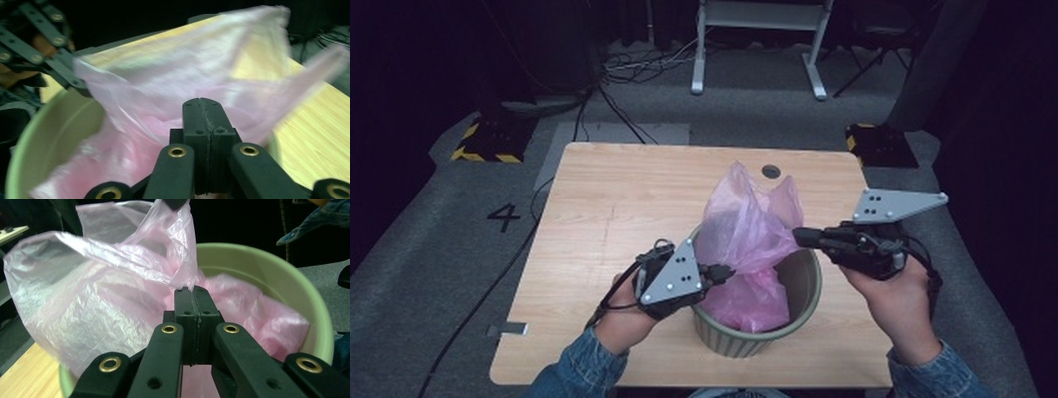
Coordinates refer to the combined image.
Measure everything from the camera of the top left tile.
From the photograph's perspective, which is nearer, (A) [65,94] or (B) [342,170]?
(A) [65,94]

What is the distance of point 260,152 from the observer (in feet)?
0.222

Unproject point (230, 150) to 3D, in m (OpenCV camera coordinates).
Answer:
(0.020, 0.018, 0.078)

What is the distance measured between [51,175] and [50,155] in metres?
0.021

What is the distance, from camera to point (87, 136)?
25.3 cm

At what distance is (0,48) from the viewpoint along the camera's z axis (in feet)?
0.564

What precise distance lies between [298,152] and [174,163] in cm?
40.2

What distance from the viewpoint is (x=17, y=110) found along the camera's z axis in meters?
0.445

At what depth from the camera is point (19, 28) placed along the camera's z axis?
185mm

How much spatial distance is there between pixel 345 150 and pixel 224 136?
0.439 meters

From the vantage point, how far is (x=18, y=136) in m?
0.405

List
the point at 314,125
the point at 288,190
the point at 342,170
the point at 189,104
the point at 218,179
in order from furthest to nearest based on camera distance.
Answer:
the point at 314,125, the point at 342,170, the point at 189,104, the point at 218,179, the point at 288,190

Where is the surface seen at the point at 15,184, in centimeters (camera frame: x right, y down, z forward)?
(-11.8, 6.3, 16.1)

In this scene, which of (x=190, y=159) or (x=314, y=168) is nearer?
(x=190, y=159)

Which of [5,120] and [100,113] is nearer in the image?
[100,113]

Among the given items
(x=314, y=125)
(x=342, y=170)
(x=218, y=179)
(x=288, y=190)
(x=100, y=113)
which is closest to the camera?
(x=288, y=190)

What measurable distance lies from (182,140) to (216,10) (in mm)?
1829

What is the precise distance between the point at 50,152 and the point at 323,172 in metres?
0.412

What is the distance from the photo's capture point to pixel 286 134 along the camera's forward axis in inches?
16.22

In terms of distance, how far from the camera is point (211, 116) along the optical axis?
9.3 cm

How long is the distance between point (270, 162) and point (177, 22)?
5.460ft

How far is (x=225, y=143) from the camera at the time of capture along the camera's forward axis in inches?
3.05

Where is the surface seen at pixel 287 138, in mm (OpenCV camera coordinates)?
(217, 74, 405)
